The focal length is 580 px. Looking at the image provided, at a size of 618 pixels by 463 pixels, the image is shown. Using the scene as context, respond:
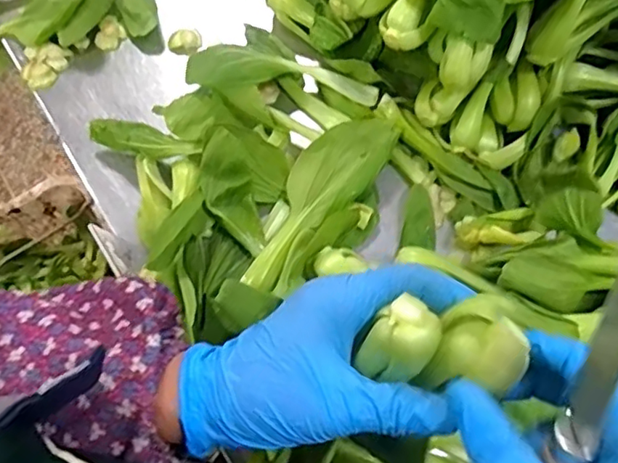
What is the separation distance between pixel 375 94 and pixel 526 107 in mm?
140

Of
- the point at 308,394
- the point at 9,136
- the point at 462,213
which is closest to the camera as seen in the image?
the point at 308,394

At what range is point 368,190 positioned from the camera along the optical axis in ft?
1.65

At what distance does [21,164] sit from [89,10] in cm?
117.3

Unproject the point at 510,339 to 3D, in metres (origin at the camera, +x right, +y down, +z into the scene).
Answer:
(0.081, 0.044, 0.232)

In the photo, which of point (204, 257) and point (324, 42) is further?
point (324, 42)

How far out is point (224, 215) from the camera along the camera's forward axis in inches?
19.01

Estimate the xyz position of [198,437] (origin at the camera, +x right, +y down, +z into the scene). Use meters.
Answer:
(-0.049, 0.091, 0.254)

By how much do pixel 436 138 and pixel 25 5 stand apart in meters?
0.44

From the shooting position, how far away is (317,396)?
0.24 metres

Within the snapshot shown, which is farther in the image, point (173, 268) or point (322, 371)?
point (173, 268)

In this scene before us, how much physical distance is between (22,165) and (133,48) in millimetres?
1179

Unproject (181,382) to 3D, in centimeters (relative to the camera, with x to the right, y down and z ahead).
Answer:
(-5.7, 6.8, 26.0)

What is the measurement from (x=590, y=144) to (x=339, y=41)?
24.3 cm

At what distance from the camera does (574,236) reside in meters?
0.46

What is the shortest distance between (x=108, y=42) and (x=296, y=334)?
0.46 m

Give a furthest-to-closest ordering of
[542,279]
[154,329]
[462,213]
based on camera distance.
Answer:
[462,213]
[542,279]
[154,329]

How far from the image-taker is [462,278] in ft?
1.54

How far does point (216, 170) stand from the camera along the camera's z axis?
490mm

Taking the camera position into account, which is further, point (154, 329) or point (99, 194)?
point (99, 194)

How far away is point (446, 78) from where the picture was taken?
1.517ft

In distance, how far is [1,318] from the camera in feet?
0.93

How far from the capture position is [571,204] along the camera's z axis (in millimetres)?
462
